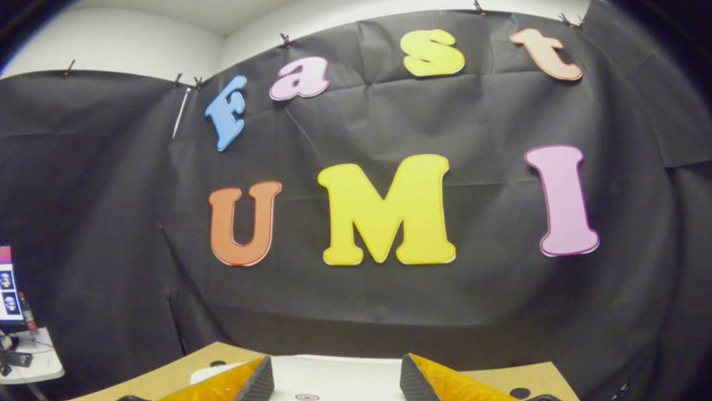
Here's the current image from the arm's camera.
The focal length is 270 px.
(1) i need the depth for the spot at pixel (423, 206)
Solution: 63.8 cm.
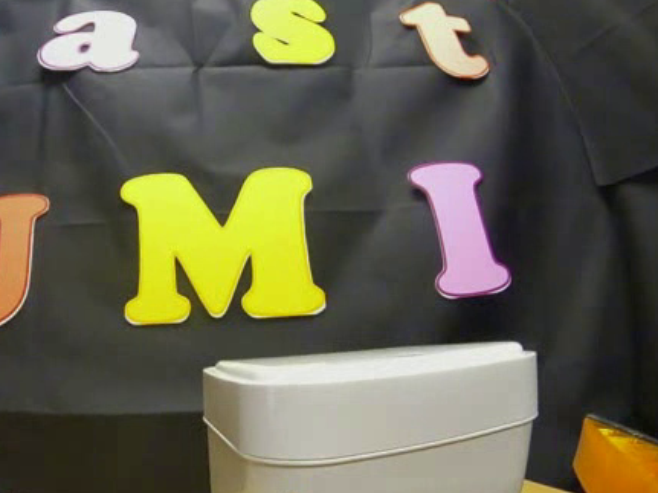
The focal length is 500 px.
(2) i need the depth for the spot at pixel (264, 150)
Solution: 86.0 cm.
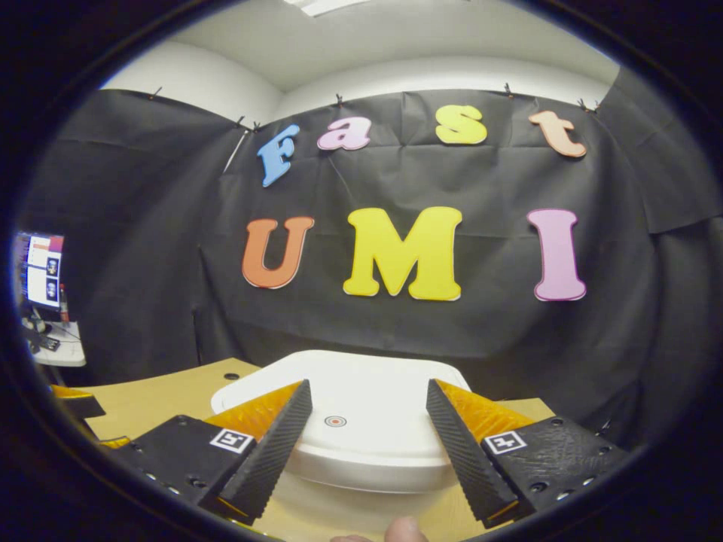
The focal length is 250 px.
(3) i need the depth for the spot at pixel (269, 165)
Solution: 97.3 cm.
